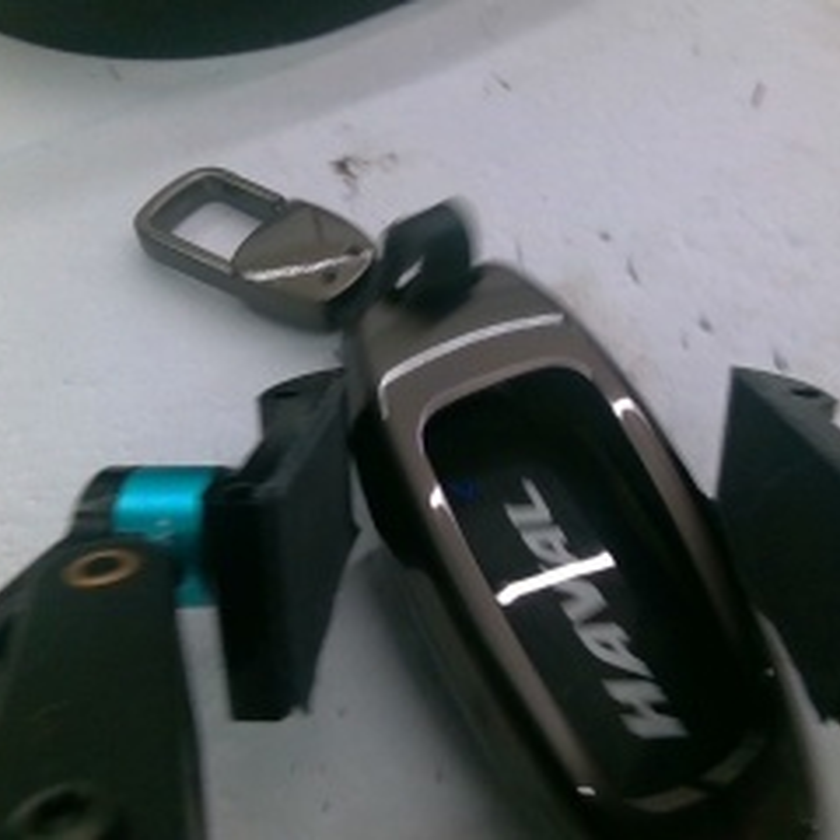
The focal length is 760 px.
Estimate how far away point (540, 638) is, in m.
0.084
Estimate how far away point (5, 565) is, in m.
0.109
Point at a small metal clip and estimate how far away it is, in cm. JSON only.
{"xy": [295, 271], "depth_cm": 12.9}
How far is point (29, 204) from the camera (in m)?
0.142
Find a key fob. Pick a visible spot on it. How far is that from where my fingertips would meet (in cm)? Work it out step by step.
Where the fingertips would meet: at (534, 470), depth ≈ 11.4 cm
Key fob: at (537, 502), depth ≈ 9.1 cm
Forward = object depth - fingertip depth = 9.1 - 11.4 = -2.3 cm
Right of the fingertips ≈ -0.1 cm
Down from the fingertips ≈ 0.2 cm
Total distance = √(forward² + right² + down²) = √((-2.3)² + (-0.1)² + 0.2²) = 2.3 cm
